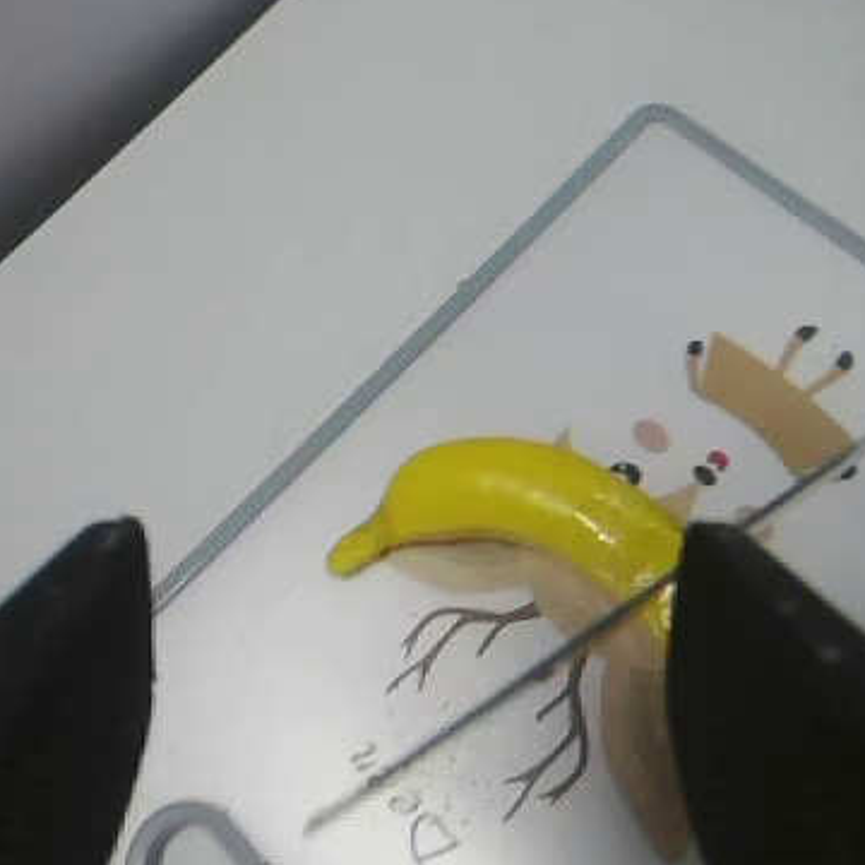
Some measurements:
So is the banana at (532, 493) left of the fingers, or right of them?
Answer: Right.
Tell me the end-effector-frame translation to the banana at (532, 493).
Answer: Right by 0.042 metres, down by 0.117 metres, forward by 0.227 metres.
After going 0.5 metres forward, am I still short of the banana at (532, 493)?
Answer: No.
